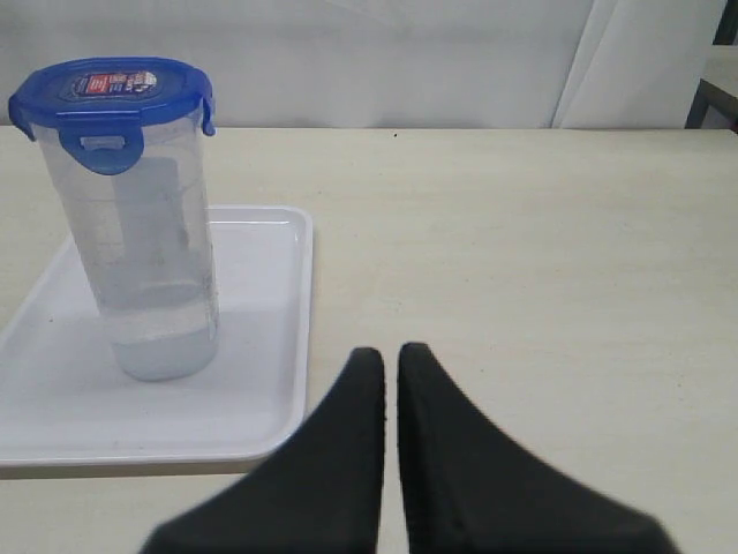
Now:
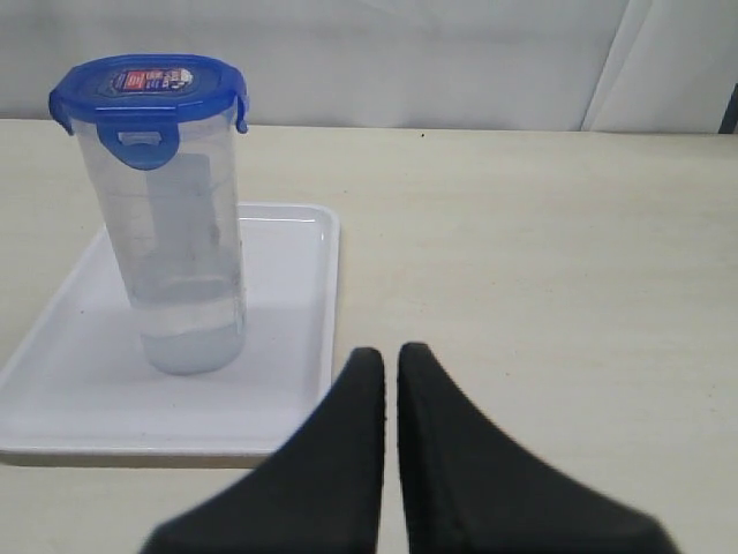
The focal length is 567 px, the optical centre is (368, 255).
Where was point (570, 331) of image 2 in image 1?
[542, 326]
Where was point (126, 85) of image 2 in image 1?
[88, 90]
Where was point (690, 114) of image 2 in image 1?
[656, 110]
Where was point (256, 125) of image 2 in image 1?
[225, 127]
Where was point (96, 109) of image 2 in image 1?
[57, 114]
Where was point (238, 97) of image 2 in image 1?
[203, 99]
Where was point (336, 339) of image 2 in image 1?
[311, 341]
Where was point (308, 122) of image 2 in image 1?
[280, 124]
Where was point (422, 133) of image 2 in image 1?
[395, 133]
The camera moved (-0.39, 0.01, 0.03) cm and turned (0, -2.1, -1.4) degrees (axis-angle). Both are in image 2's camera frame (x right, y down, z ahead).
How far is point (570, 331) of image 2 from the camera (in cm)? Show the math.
In image 1: (542, 326)
Lens distortion: small
Corrected for the turn = (542, 326) rotated by (0, 2.1, 1.4) degrees = (563, 331)
Parallax in x = 563 − 570 = -7 px, too small to triangulate
Depth by eye ≈ 42.3 cm
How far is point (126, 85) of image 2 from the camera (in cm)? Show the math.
In image 1: (88, 90)
Lens distortion: small
Corrected for the turn = (88, 90) rotated by (0, 2.1, 1.4) degrees = (117, 86)
Parallax in x = 117 − 126 = -9 px, too small to triangulate
Depth by eye ≈ 27.4 cm
